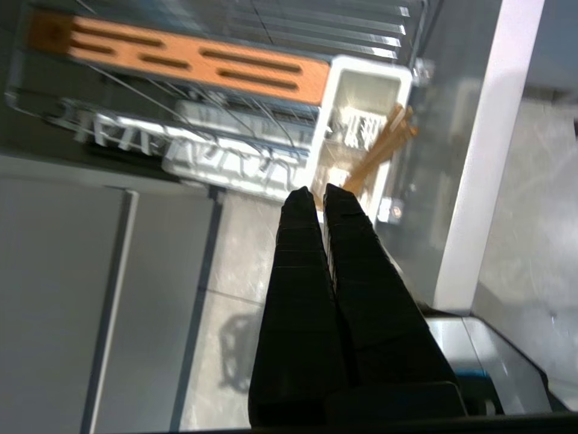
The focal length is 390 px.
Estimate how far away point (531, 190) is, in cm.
85.7
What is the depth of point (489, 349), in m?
0.67
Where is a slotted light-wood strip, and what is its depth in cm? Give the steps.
Pixel: (195, 58)
Edges: (174, 77), (182, 35)
Apparent size = √((182 - 174)² + (77 - 35)²) = 43 px
True size ≈ 4.4 cm
Distance = focal length × true size / apparent size = 390 × 4.4 / 43 = 39.9 cm
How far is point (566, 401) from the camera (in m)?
0.88
